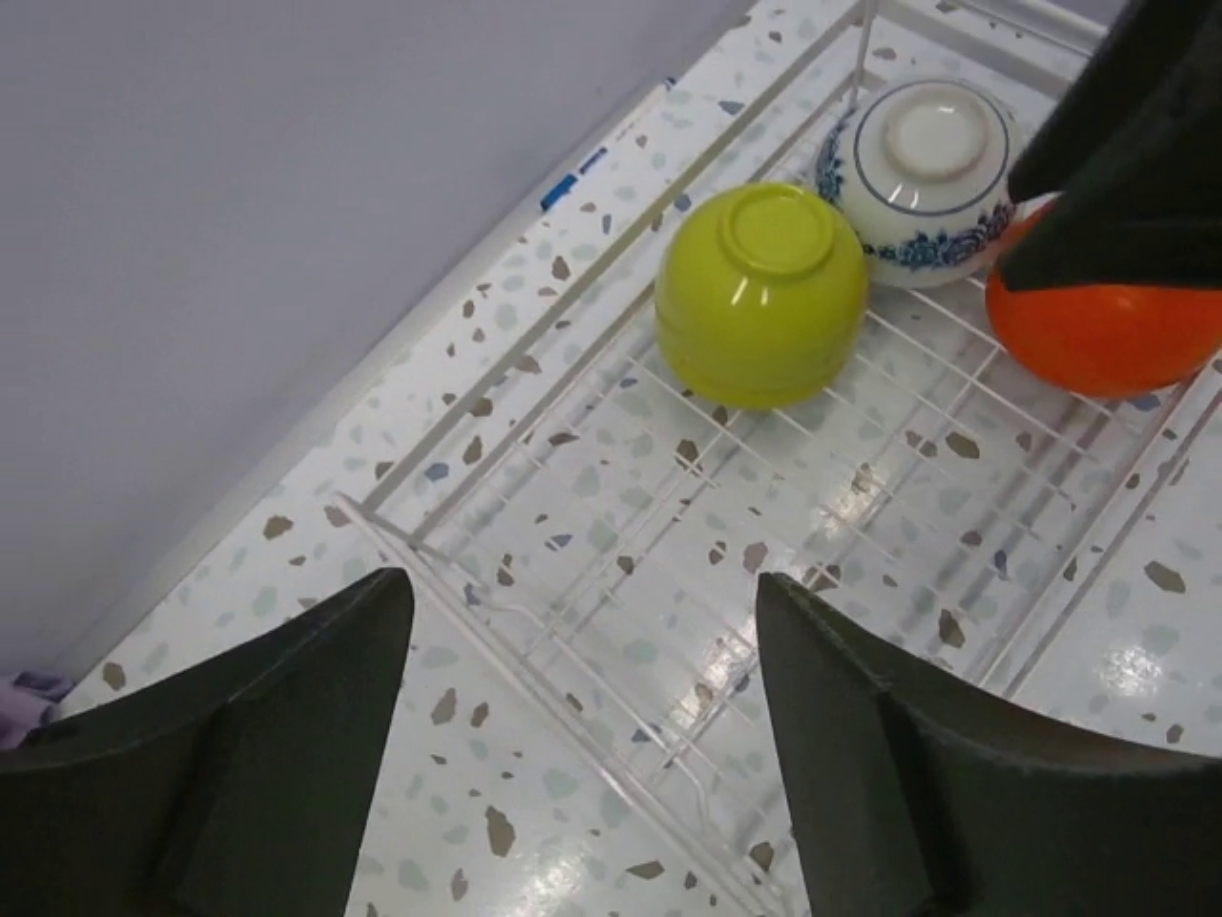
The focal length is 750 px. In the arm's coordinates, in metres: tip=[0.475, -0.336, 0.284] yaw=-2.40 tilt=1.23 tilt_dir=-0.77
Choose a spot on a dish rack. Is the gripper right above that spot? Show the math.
Dish rack: at (596, 543)
Where the gripper would land: (684, 700)
Error right in the image ≈ -0.048 m
Error up in the image ≈ 0.089 m
Image right, in the arm's axes = (cos(yaw), sin(yaw)) = (cos(-2.40), sin(-2.40)) = (-0.737, -0.675)
Image up, in the arm's axes = (-sin(yaw), cos(yaw)) = (0.675, -0.737)
Move = error right × image right + error up × image up = -0.048 × (-0.737, -0.675) + 0.089 × (0.675, -0.737) = (0.095, -0.033) m
Target = tip + move = (0.475, -0.336) + (0.095, -0.033) = (0.570, -0.369) m
Length of the move = √(0.095² + (-0.033)²) = 0.101 m
Lined up (within 0.02 m)? 0.101 ≥ 0.02, so no
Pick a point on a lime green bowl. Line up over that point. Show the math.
Lime green bowl: at (760, 277)
Where the gripper would land: (684, 700)
Error right in the image ≈ 0.050 m
Error up in the image ≈ 0.176 m
Image right, in the arm's axes = (cos(yaw), sin(yaw)) = (cos(-2.40), sin(-2.40)) = (-0.737, -0.675)
Image up, in the arm's axes = (-sin(yaw), cos(yaw)) = (0.675, -0.737)
Move = error right × image right + error up × image up = 0.050 × (-0.737, -0.675) + 0.176 × (0.675, -0.737) = (0.082, -0.163) m
Target = tip + move = (0.475, -0.336) + (0.082, -0.163) = (0.557, -0.499) m
Length of the move = √(0.082² + (-0.163)²) = 0.182 m
Lined up before moving (within 0.02 m)? 0.182 ≥ 0.02, so no
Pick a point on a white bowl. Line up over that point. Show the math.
White bowl: at (913, 163)
Where the gripper would land: (684, 700)
Error right in the image ≈ 0.129 m
Error up in the image ≈ 0.243 m
Image right, in the arm's axes = (cos(yaw), sin(yaw)) = (cos(-2.40), sin(-2.40)) = (-0.737, -0.675)
Image up, in the arm's axes = (-sin(yaw), cos(yaw)) = (0.675, -0.737)
Move = error right × image right + error up × image up = 0.129 × (-0.737, -0.675) + 0.243 × (0.675, -0.737) = (0.069, -0.266) m
Target = tip + move = (0.475, -0.336) + (0.069, -0.266) = (0.544, -0.602) m
Length of the move = √(0.069² + (-0.266)²) = 0.275 m
Lined up before moving (within 0.02 m)? 0.275 ≥ 0.02, so no
